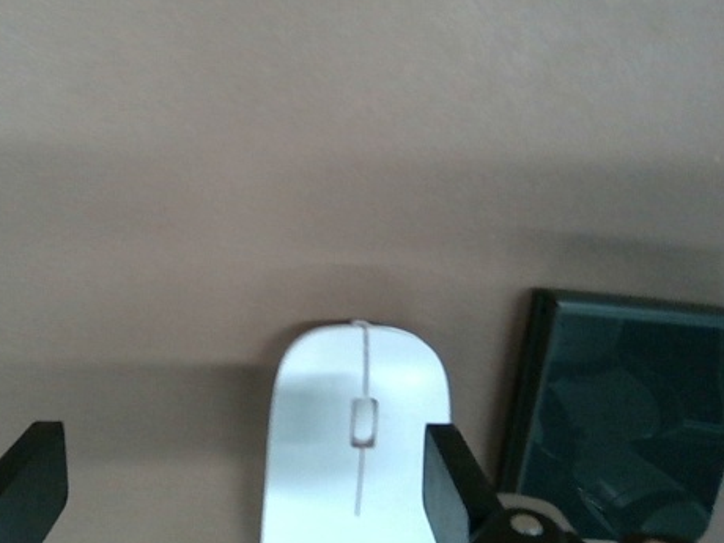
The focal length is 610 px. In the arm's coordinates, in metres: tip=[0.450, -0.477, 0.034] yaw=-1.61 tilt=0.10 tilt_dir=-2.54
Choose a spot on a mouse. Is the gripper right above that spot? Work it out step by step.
Mouse: pixel (354, 479)
Where the gripper would land: (245, 400)
Gap right in the picture ≈ 0.033 m
Gap up in the picture ≈ -0.017 m
Picture right, in the arm's axes = (cos(yaw), sin(yaw)) = (cos(-1.61), sin(-1.61)) = (-0.039, -0.999)
Picture up, in the arm's axes = (-sin(yaw), cos(yaw)) = (0.999, -0.039)
Move = gap right × picture right + gap up × picture up = 0.033 × (-0.039, -0.999) + (-0.017) × (0.999, -0.039) = (-0.018, -0.032) m
Target = tip + move = (0.450, -0.477) + (-0.018, -0.032) = (0.432, -0.509) m
Distance to move = √((-0.018)² + (-0.032)²) = 0.037 m
Lined up (within 0.02 m)? 0.037 ≥ 0.02, so no
